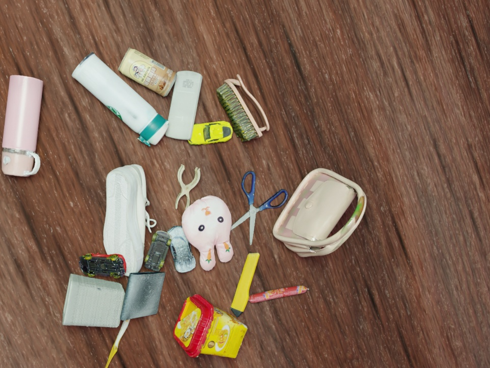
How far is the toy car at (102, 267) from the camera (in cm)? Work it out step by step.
Edge pixels: (79, 265), (126, 266)
Physical span parallel to the image plane ≈ 9.9 cm
Span in pixels = sqrt((126 - 79)^2 + (266 - 265)^2) = 47 px
Focal length ≈ 470 px
Distance = focal length * physical span / span in pixels = 470 * 9.9 / 47 = 99.0 cm
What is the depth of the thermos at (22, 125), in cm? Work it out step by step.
Edge pixels: (23, 75), (20, 176)
Physical span parallel to the image plane ≈ 20.4 cm
Span in pixels = sqrt((23 - 20)^2 + (176 - 75)^2) = 101 px
Distance = focal length * physical span / span in pixels = 470 * 20.4 / 101 = 94.9 cm
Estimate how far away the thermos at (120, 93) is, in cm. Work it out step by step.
Edge pixels: (80, 61), (161, 138)
Physical span parallel to the image plane ≈ 23.4 cm
Span in pixels = sqrt((161 - 80)^2 + (138 - 61)^2) = 112 px
Distance = focal length * physical span / span in pixels = 470 * 23.4 / 112 = 98.2 cm
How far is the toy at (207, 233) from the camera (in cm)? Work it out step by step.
Edge pixels: (197, 199), (227, 262)
Physical span parallel to the image plane ≈ 15.3 cm
Span in pixels = sqrt((227 - 197)^2 + (262 - 199)^2) = 70 px
Distance = focal length * physical span / span in pixels = 470 * 15.3 / 70 = 102.7 cm
